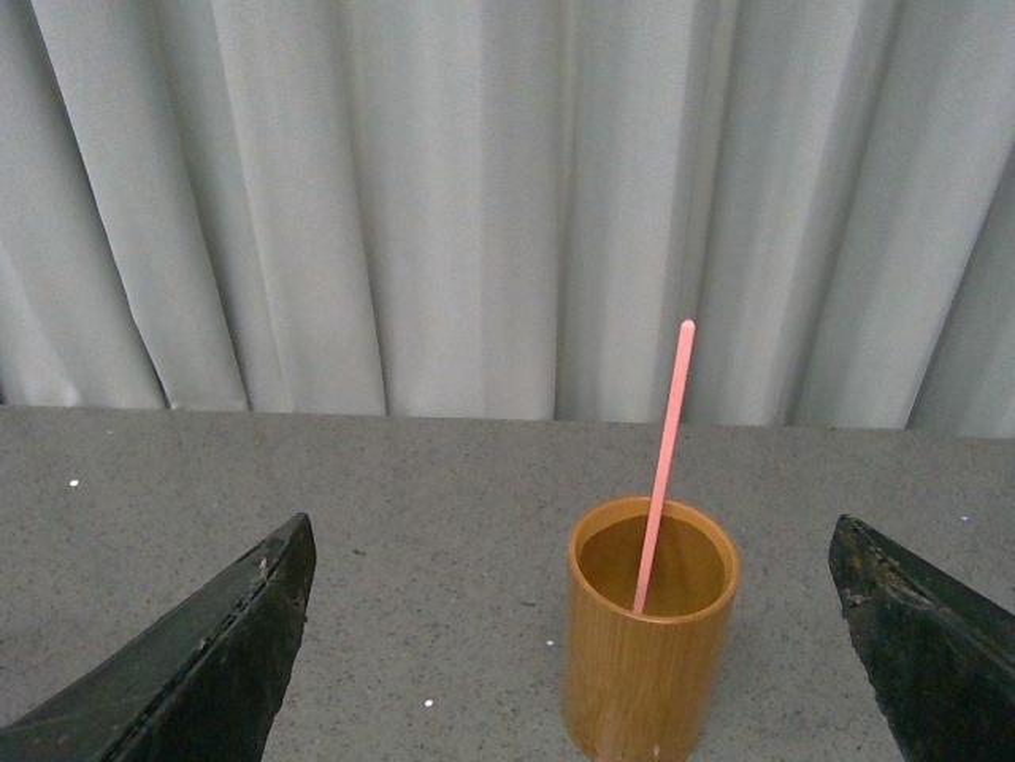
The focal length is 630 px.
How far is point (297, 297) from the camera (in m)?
0.565
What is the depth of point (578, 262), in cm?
59.2
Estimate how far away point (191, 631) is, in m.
0.072
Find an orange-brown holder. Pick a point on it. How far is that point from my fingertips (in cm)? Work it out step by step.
Where the fingertips would meet: pixel (557, 530), depth: about 10.0 cm
Orange-brown holder: pixel (651, 626), depth: about 27.1 cm
Ahead = object depth - fingertip depth = 27.1 - 10.0 = 17.1 cm
Right of the fingertips: about 5.4 cm
Down from the fingertips: about 8.0 cm
Straight-line distance = sqrt(ahead^2 + right^2 + down^2) = sqrt(17.1^2 + 5.4^2 + 8.0^2) = 19.6 cm
